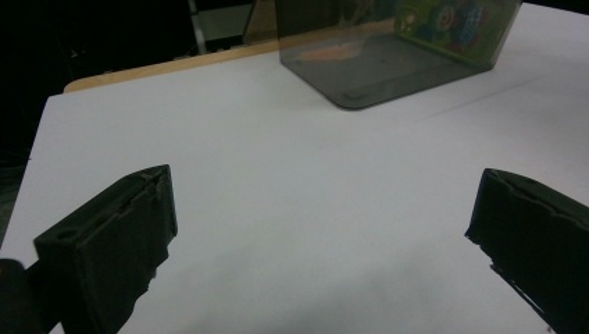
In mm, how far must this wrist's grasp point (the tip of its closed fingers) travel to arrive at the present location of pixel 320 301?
74

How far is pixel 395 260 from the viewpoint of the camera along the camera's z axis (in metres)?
0.17

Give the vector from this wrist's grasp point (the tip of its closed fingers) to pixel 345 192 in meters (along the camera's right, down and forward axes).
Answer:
(0.026, 0.010, 0.100)

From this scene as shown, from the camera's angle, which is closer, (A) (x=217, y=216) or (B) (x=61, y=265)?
(B) (x=61, y=265)

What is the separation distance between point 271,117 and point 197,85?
118mm

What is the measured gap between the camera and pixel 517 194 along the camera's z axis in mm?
73

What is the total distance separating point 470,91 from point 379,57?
0.413ft

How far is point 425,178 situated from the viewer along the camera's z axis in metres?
0.22

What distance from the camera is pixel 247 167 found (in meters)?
0.24

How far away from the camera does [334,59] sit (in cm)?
27.8

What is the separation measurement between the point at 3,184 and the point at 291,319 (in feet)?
5.41

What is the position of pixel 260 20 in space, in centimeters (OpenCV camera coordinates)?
(-4.8, -20.4, 41.8)

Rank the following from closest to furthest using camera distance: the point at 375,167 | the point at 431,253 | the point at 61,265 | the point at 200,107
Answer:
the point at 61,265 → the point at 431,253 → the point at 375,167 → the point at 200,107

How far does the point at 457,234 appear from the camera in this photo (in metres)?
0.18

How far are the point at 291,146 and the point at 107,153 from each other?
15.7cm

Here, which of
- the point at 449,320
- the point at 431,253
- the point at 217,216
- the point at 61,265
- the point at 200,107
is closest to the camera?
the point at 61,265

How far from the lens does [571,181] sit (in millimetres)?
215

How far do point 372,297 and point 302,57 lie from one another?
26.0cm

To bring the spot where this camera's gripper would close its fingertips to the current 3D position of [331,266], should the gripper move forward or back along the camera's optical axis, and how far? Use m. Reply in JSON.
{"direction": "forward", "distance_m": 0.056}

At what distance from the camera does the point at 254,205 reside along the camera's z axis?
20.7 cm

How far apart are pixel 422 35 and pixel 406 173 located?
139 millimetres

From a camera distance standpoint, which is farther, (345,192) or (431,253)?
(345,192)

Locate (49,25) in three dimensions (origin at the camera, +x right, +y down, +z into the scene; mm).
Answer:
(-917, -529, 1119)

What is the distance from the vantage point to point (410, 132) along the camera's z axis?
26.6cm

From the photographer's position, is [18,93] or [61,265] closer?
[61,265]

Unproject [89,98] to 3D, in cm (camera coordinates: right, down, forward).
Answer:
(-22.9, -7.7, 33.5)

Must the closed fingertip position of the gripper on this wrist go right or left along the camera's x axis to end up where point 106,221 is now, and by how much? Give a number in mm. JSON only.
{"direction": "left", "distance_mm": 48}
